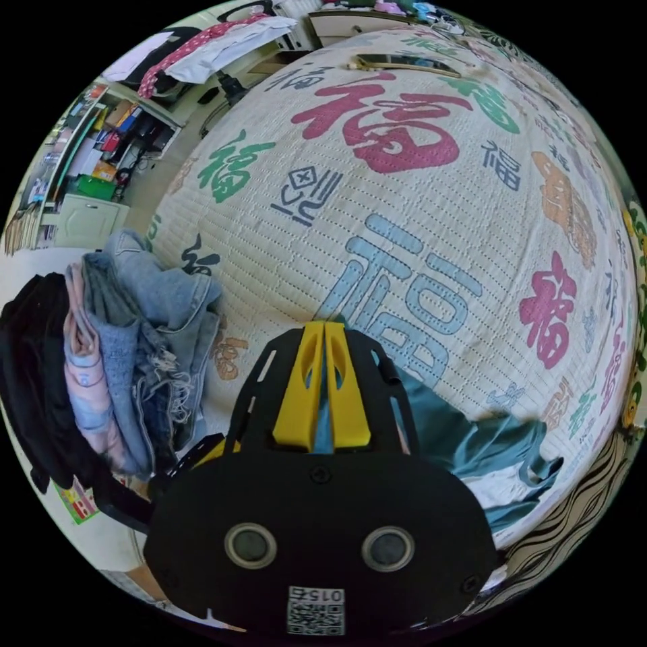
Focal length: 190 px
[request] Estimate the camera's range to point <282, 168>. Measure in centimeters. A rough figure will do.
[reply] 17 centimeters
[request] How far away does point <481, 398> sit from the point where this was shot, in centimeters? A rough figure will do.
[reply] 16 centimeters
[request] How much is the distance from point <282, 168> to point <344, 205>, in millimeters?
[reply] 93 millimeters
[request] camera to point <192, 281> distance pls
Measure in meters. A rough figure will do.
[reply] 0.16 meters
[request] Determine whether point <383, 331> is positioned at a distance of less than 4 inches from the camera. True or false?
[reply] false
